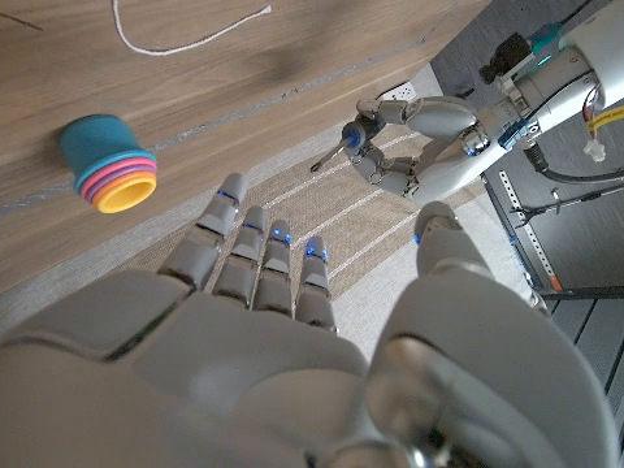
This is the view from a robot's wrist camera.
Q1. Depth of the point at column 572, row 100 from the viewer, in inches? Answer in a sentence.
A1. I'd say 10.8 in.

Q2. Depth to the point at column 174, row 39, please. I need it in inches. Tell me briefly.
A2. Estimated at 8.9 in.

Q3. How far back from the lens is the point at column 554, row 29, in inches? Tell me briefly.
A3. Maybe 11.6 in.

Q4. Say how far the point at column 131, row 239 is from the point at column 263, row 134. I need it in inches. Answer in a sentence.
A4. They're about 12.0 in apart.

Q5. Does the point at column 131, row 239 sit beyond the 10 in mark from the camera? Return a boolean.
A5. true

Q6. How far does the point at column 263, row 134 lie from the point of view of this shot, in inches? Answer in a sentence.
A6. I'd say 21.1 in.

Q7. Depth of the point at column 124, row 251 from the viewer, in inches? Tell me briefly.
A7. About 20.1 in from the camera.

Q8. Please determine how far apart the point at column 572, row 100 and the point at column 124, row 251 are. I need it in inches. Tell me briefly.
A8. ~25.3 in

